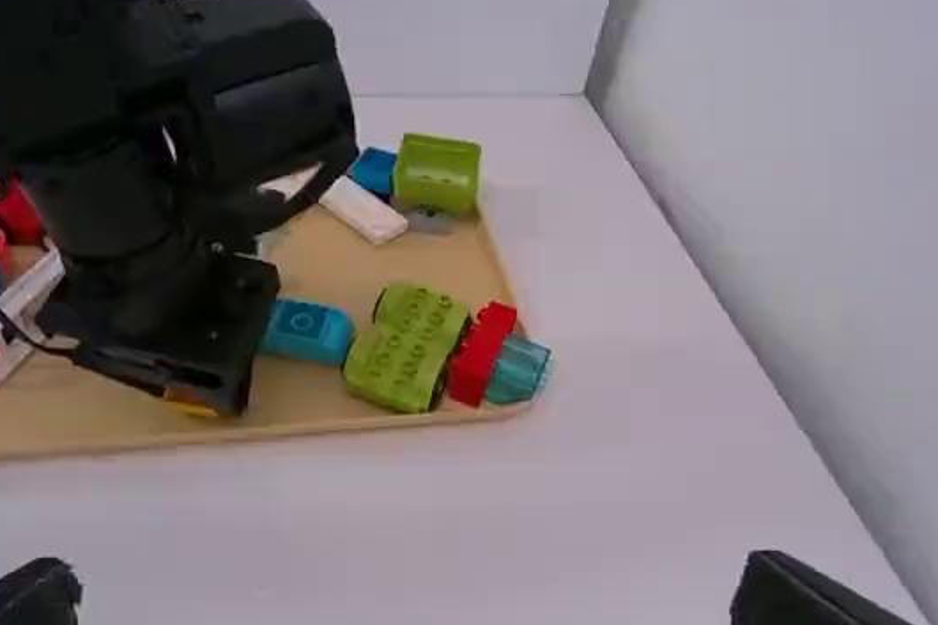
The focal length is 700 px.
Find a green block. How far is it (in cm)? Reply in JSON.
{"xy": [407, 347], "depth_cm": 43.6}
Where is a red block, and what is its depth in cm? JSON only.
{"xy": [484, 354], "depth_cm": 42.4}
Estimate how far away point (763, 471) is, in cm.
42.8
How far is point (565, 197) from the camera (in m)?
0.609
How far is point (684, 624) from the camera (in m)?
0.356
